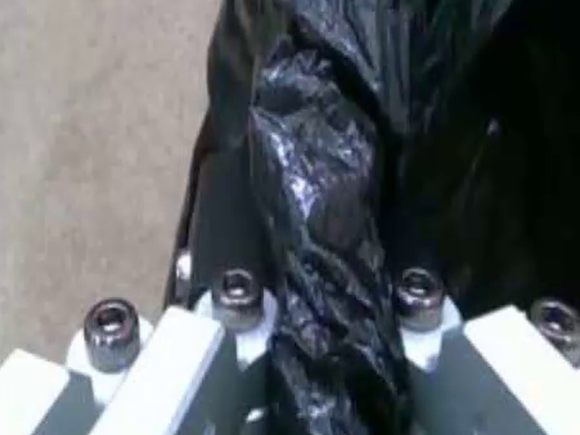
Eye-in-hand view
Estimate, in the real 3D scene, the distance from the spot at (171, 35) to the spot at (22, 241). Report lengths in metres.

About 0.157 metres.

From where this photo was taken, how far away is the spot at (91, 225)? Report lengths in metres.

0.435 metres, roughly.

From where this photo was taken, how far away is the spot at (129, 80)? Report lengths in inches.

That's 18.2 inches.

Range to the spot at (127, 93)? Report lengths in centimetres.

About 46.0 centimetres from the camera.

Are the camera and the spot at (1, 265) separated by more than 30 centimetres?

Yes.

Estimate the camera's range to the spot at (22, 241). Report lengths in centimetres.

The spot at (22, 241) sits about 43.3 centimetres away.

